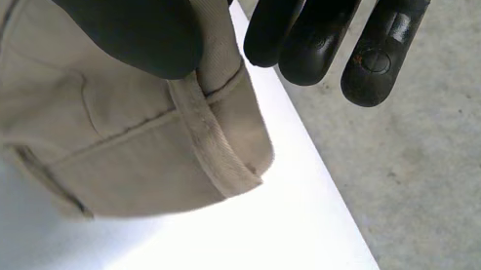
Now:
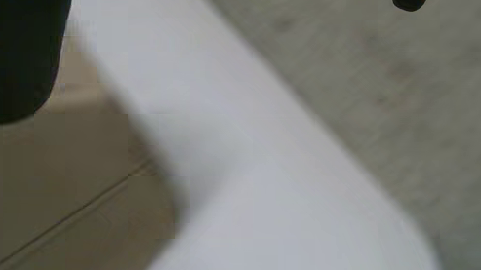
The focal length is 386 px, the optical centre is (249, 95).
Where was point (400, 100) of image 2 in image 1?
[407, 179]
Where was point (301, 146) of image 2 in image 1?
[311, 196]
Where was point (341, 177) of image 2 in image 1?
[338, 231]
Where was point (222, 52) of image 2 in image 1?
[267, 101]
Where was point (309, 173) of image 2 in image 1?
[311, 221]
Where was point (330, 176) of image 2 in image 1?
[328, 228]
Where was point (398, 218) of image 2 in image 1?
out of view
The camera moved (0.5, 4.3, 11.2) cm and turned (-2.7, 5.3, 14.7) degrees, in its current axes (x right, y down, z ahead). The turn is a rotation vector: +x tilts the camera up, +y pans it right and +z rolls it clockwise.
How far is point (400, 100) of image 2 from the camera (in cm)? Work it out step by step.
Match in image 1: (407, 179)
Lens distortion: small
Corrected for the turn = (407, 179) rotated by (2.7, -5.3, -14.7) degrees = (379, 121)
Disparity in x = 379 - 400 = -21 px
Pixels from centre = 379 - 249 = 130 px
Depth = (focal length * move right - pixels from centre * move ahead) / disparity = (386 * 0.5 - 130 * 11.2) / (-21) = (193 - 1456) / (-21) = -1263 / (-21) = 60.1 cm
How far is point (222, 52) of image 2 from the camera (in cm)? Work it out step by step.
Match in image 1: (267, 101)
Lens distortion: small
Corrected for the turn = (267, 101) rotated by (2.7, -5.3, -14.7) degrees = (230, 83)
Disparity in y = 83 - 52 = 31 px
Pixels from centre = 83 - 95 = -12 px
Depth = (focal length * move down - pixels from centre * move ahead) / disparity = (386 * 4.3 - (-12) * 11.2) / 31 = (1659.8 - (-134.4)) / 31 = 1794.2 / 31 = 57.9 cm
